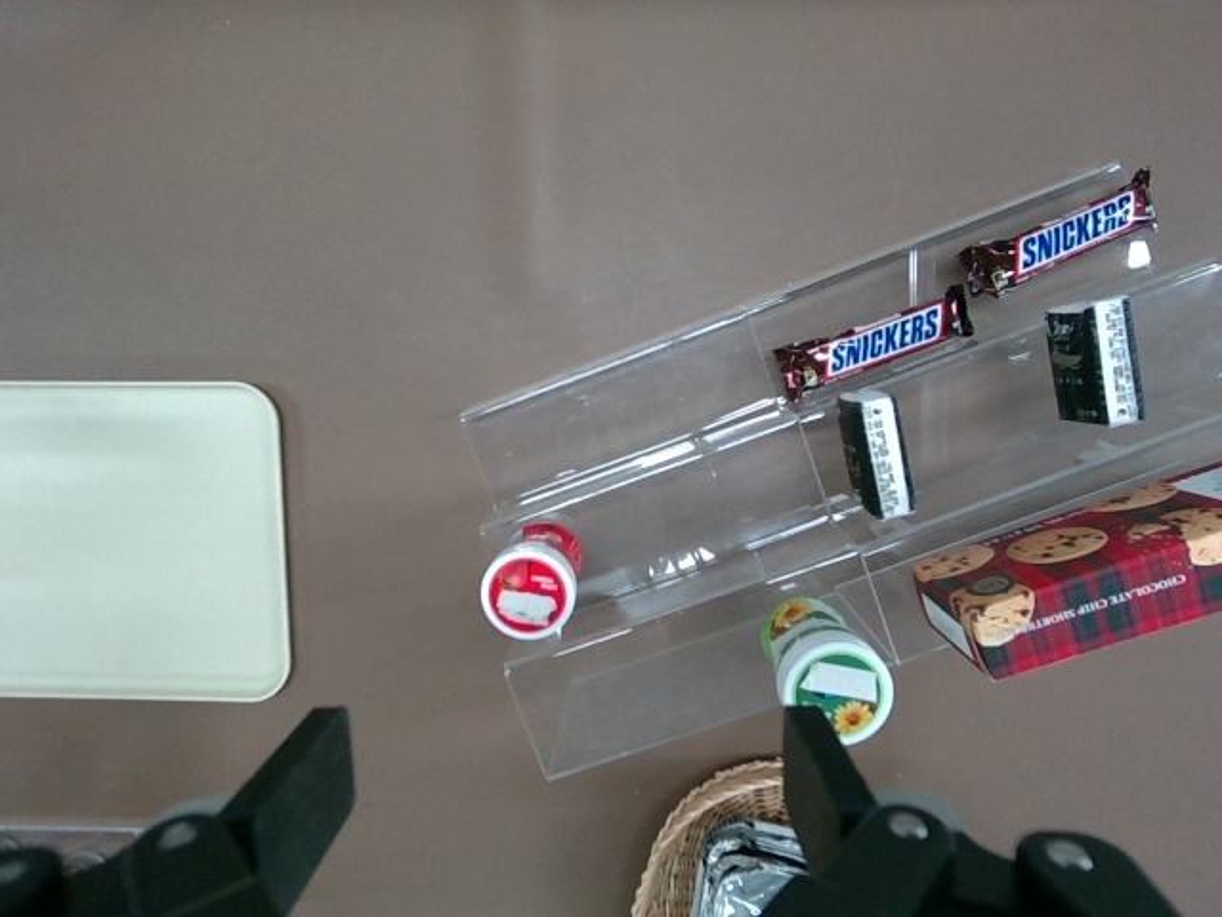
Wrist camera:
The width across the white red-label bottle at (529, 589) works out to 50 millimetres.
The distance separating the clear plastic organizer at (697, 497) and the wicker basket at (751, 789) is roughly 220 millimetres.
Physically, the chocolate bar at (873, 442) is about 76 millimetres in length.
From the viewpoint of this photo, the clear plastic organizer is 571 millimetres away.
